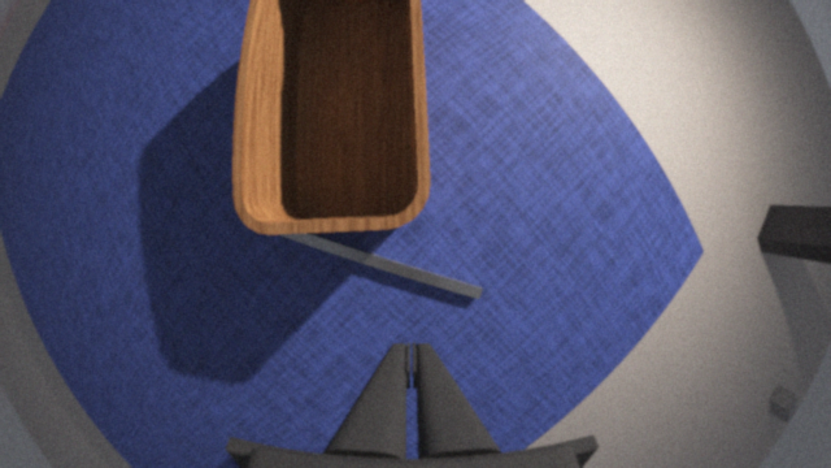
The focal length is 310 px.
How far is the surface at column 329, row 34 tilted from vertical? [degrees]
around 90°

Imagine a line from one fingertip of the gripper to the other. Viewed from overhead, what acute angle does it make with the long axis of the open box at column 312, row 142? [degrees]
around 88°

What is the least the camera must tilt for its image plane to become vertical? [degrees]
around 85°

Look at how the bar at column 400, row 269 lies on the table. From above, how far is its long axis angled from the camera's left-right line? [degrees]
around 18°

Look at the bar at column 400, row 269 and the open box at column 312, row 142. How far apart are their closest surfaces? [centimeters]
around 0.7 centimetres

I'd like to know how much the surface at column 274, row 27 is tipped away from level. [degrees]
around 90°

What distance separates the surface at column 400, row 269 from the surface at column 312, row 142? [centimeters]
around 11.4 centimetres

